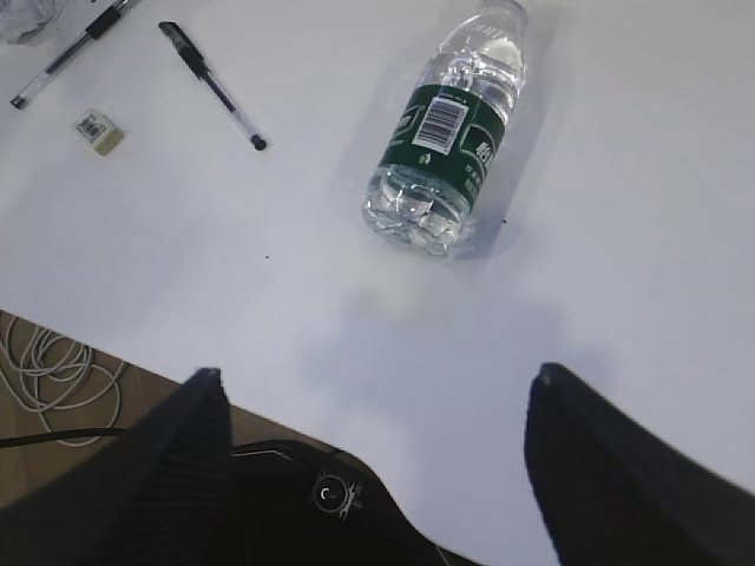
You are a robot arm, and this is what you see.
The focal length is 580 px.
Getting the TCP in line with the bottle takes 5 cm right and 1 cm up.
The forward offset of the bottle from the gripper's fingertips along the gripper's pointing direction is 22 cm.
